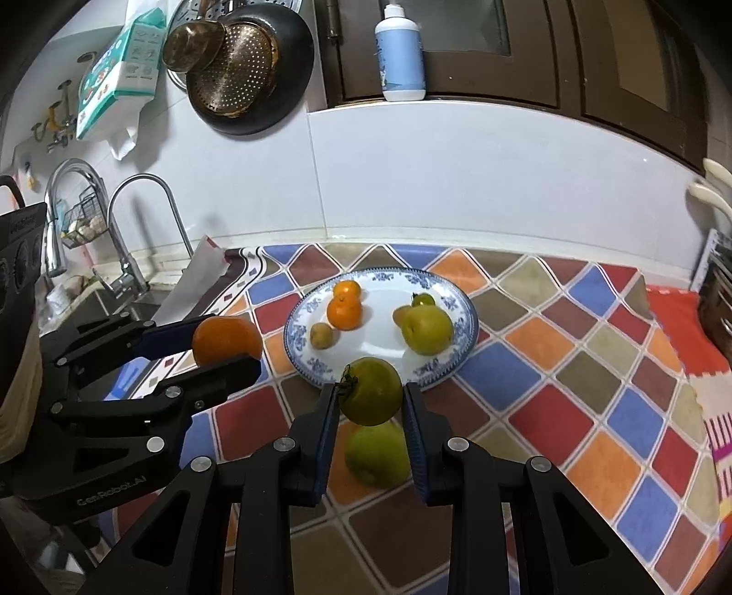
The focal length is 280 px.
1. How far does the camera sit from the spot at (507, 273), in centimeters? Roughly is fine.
around 36 centimeters
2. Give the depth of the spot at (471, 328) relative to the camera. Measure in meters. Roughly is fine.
around 0.29 meters
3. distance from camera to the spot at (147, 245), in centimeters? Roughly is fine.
around 56 centimeters
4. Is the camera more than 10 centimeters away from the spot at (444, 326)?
yes
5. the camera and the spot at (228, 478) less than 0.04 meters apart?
no
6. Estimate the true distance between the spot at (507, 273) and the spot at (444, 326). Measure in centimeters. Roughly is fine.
around 17 centimeters
